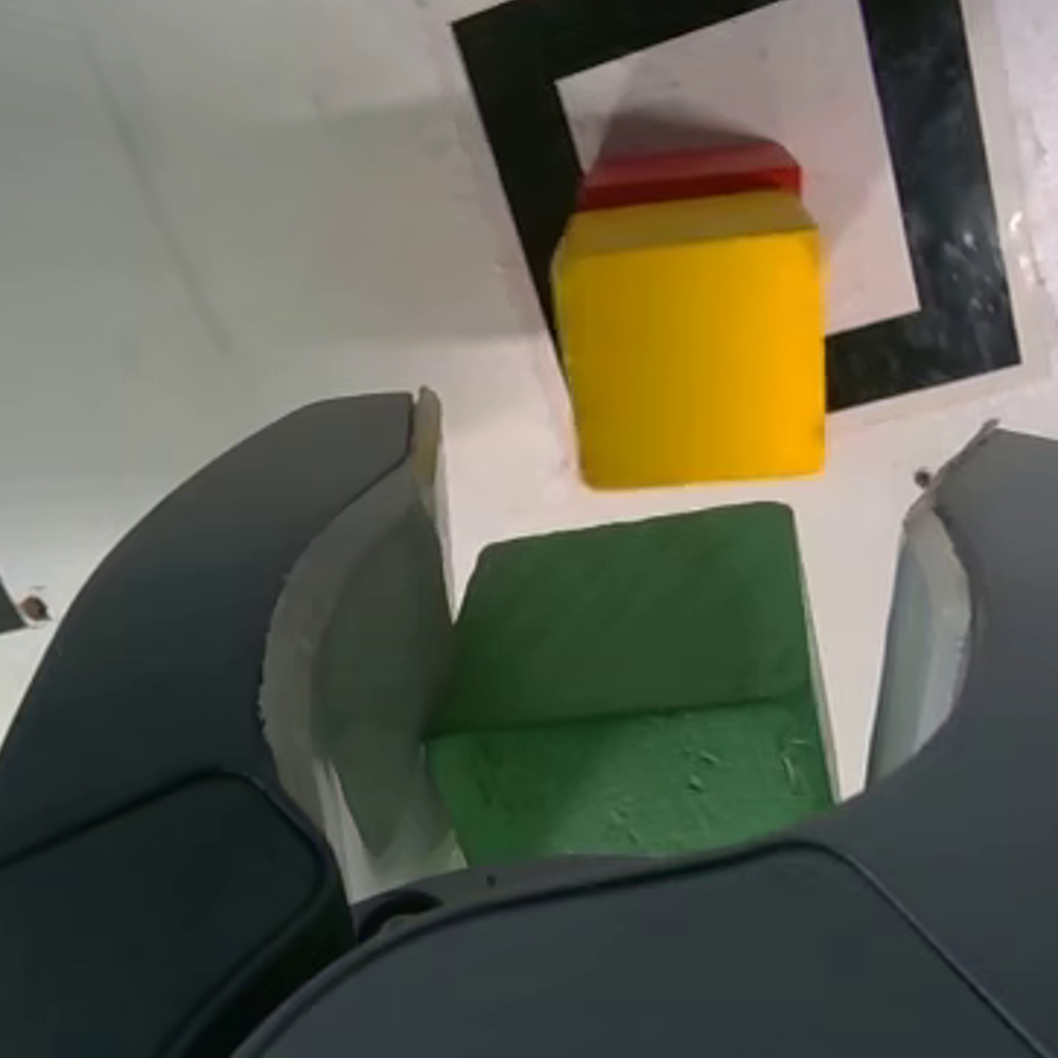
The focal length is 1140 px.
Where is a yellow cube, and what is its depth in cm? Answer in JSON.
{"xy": [689, 298], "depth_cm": 17.9}
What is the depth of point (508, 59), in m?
0.242
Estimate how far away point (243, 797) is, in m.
0.072
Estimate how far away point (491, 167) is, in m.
0.252
